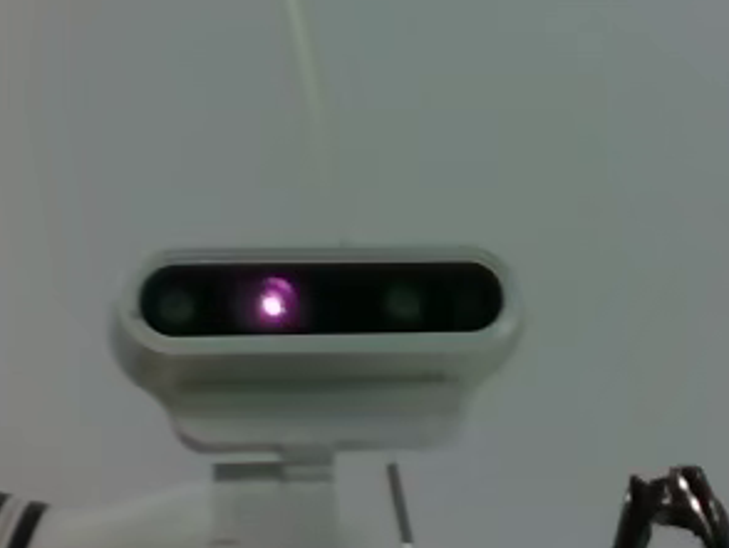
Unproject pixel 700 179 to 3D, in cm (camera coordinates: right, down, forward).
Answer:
(19.0, -5.3, 84.1)

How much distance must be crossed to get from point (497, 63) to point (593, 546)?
279 mm

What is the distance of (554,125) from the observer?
83.4 cm

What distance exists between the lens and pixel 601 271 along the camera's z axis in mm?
842

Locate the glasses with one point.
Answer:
(693,502)

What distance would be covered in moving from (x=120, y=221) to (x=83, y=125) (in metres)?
0.06

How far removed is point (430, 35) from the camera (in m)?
0.83

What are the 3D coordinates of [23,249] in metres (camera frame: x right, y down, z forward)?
(-0.182, -0.014, 0.817)

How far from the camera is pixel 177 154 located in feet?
2.69

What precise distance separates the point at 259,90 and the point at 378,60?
6.8 centimetres

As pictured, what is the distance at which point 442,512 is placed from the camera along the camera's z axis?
0.84 meters

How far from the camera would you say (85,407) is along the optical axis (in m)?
0.82

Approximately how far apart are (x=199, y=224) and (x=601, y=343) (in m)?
0.23

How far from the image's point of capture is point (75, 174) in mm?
817

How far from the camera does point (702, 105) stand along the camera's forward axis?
0.84 metres
